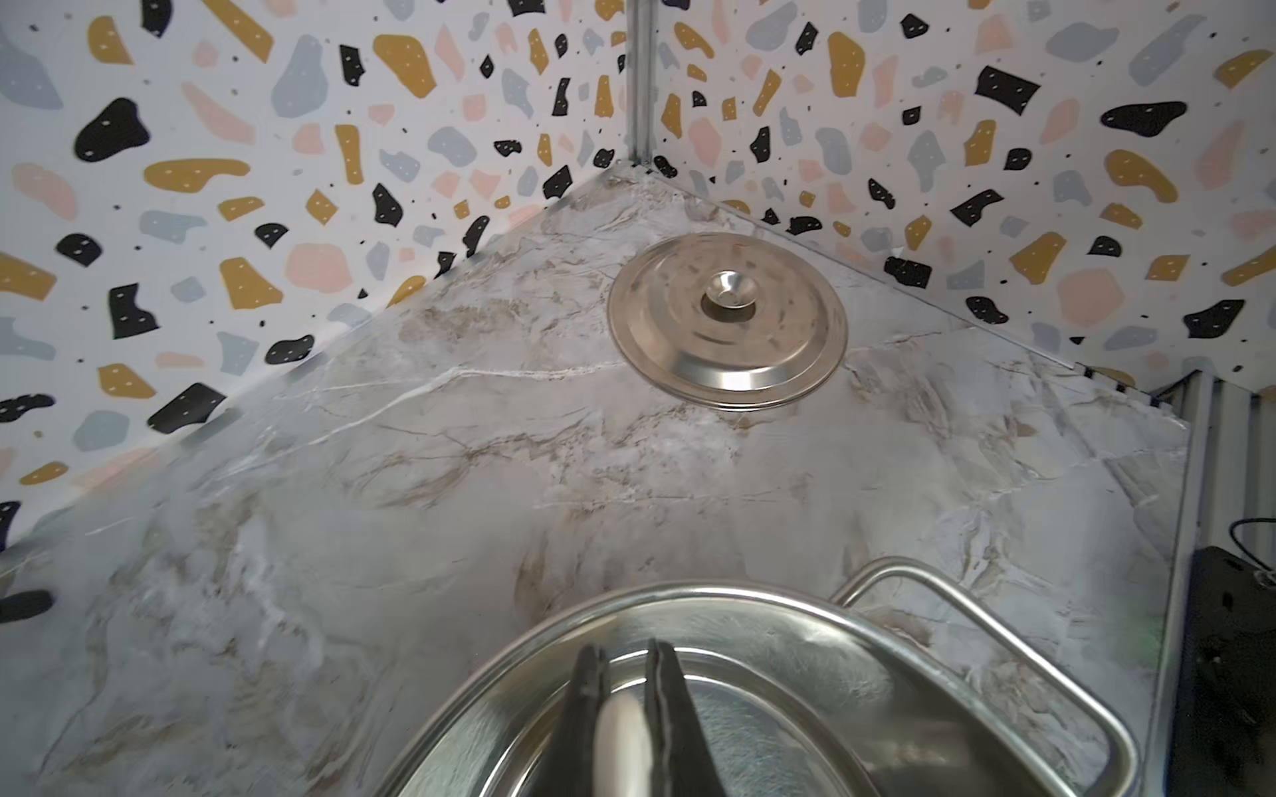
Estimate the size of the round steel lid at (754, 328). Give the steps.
Real size: about 26.0 cm
Opposite edges: (611, 288), (843, 353)
Apparent size = sqrt((843 - 611)^2 + (353 - 288)^2) = 241 px
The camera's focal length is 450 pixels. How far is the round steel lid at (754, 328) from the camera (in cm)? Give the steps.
Distance = focal length * real size / apparent size = 450 * 26.0 / 241 = 48.5 cm
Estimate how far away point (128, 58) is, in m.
0.30
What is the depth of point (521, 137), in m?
0.55
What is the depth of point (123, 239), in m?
0.34
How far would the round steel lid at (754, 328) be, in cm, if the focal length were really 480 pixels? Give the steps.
Distance = focal length * real size / apparent size = 480 * 26.0 / 241 = 51.8 cm
